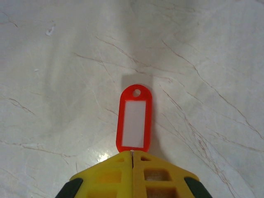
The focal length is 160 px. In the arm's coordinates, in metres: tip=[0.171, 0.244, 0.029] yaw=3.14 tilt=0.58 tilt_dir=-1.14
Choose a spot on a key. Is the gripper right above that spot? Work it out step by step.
Key: at (134, 119)
Where the gripper would land: (140, 151)
Error right in the image ≈ -0.003 m
Error up in the image ≈ 0.023 m
Image right, in the arm's axes = (cos(yaw), sin(yaw)) = (cos(3.14), sin(3.14)) = (-1.000, 0.002)
Image up, in the arm's axes = (-sin(yaw), cos(yaw)) = (-0.002, -1.000)
Move = error right * image right + error up * image up = -0.003 * (-1.000, 0.002) + 0.023 * (-0.002, -1.000) = (0.003, -0.023) m
Goal = tip + move = (0.171, 0.244) + (0.003, -0.023) = (0.174, 0.221) m
Distance to move = sqrt(0.003^2 + (-0.023)^2) = 0.023 m
Lined up (within 0.02 m)? 0.023 >= 0.02, so no
